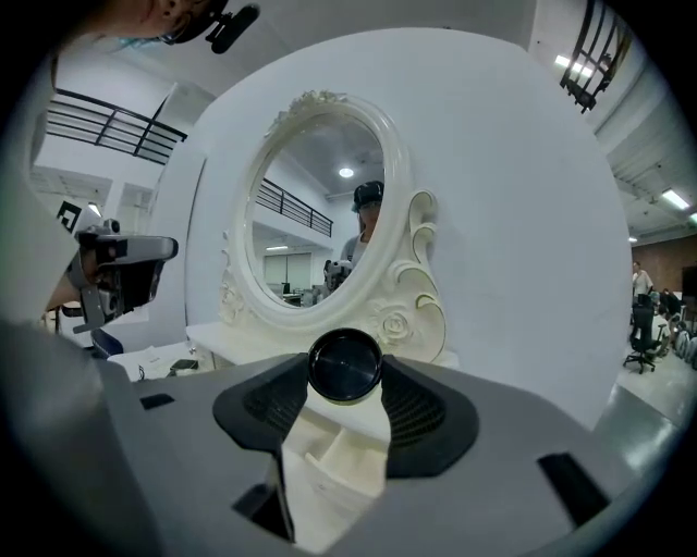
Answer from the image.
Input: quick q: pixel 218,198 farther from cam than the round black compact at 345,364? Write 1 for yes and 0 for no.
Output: 1
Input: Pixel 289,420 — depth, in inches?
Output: approx. 2.7in
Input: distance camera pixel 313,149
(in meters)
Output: approx. 0.411m
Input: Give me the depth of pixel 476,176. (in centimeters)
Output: approx. 22.2cm
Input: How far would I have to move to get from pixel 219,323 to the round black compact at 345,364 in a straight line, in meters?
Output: approx. 0.622m
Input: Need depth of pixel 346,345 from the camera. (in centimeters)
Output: approx. 10.0cm
